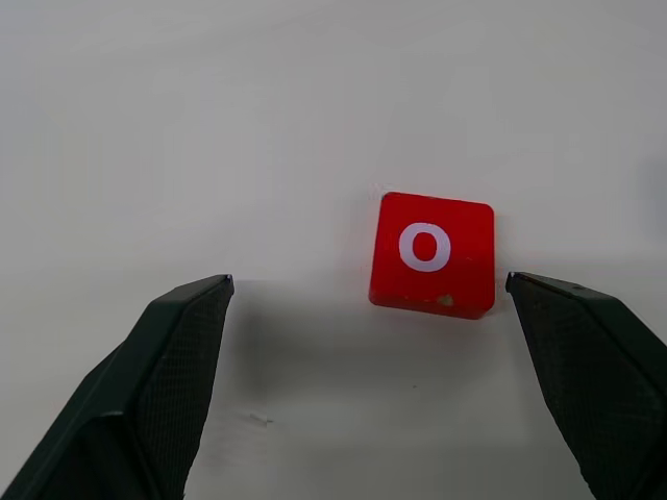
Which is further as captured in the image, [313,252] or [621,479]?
[313,252]

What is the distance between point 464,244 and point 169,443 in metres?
0.082

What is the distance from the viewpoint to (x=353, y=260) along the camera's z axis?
12.0cm

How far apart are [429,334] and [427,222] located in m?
0.031

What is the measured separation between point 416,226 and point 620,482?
6.7cm

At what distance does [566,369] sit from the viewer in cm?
7.7

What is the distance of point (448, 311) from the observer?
0.361 ft

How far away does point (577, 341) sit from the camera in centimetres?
7.4

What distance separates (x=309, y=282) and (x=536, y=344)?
0.193ft

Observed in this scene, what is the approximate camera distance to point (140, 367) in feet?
0.200

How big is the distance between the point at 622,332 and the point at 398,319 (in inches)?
2.25

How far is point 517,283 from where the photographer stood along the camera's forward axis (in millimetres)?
96

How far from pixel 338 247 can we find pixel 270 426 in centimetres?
5.2

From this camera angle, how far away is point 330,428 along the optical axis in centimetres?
10.1

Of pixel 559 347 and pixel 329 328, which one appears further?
pixel 329 328

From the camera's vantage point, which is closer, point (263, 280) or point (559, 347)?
point (559, 347)

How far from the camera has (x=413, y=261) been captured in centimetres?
10.7

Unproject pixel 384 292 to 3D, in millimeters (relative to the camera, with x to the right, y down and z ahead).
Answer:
(14, 11, 104)

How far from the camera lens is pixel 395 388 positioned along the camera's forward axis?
10.7 centimetres

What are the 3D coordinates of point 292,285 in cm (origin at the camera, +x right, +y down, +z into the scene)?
(-1.0, 1.0, 11.6)

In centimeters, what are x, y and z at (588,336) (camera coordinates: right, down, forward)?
(4.5, 1.5, 7.0)
